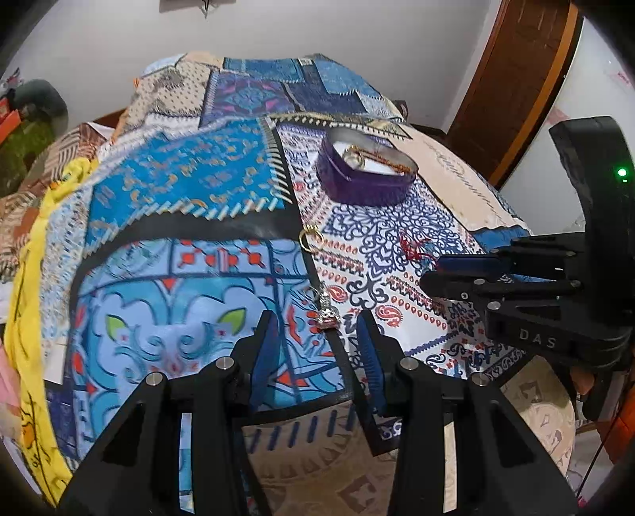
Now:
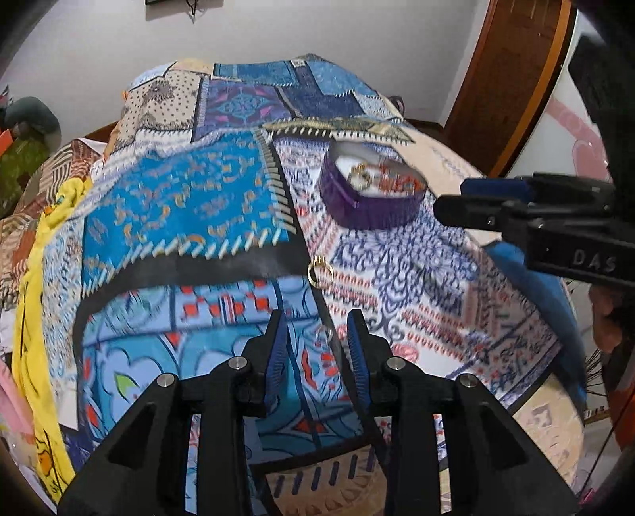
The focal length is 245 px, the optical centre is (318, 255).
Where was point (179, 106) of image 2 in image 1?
[188, 94]
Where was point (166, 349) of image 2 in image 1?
[159, 293]
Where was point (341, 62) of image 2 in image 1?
[348, 64]
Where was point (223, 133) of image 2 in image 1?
[229, 120]
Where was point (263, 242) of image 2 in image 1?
[260, 208]
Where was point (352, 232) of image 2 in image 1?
[344, 206]
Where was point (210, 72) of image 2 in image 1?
[220, 65]
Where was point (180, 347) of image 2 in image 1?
[174, 290]
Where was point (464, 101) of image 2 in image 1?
[468, 109]
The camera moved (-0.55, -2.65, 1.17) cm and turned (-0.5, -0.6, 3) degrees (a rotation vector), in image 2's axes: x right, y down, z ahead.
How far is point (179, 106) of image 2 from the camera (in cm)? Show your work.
Same point in image 1: (188, 94)
Lens distortion: too large to triangulate
Depth by eye: about 38.9 cm
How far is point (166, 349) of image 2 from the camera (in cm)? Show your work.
Same point in image 1: (159, 293)
Lens distortion: too large to triangulate
Depth by eye: about 10.8 cm
